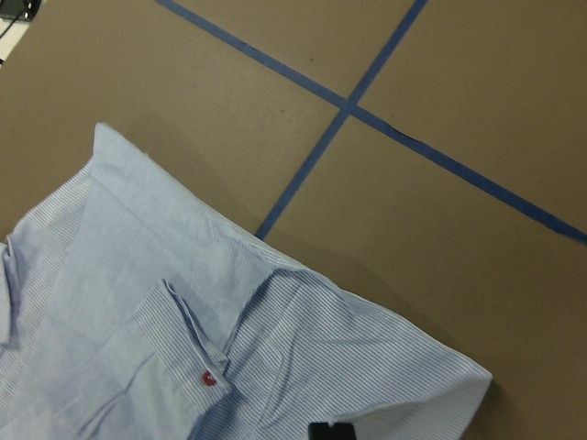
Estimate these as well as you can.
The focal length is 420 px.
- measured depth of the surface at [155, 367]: 37 cm
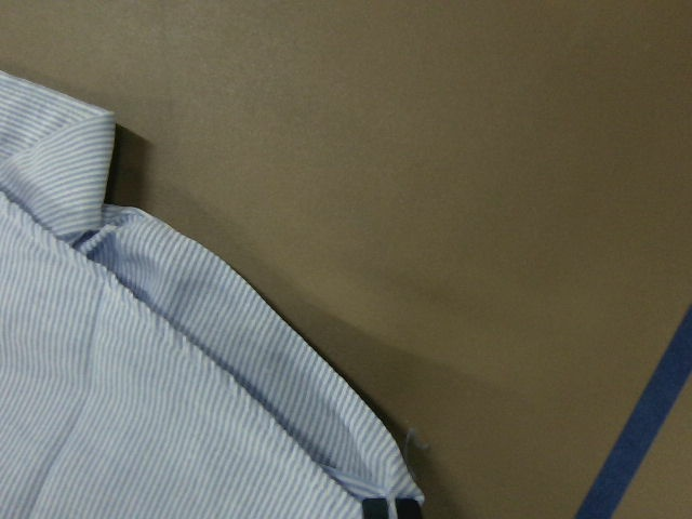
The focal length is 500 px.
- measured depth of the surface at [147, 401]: 19 cm
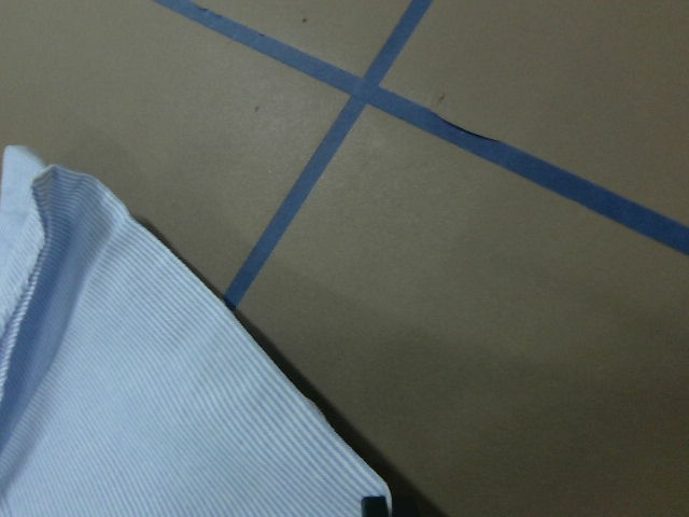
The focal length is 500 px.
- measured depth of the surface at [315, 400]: 22 cm
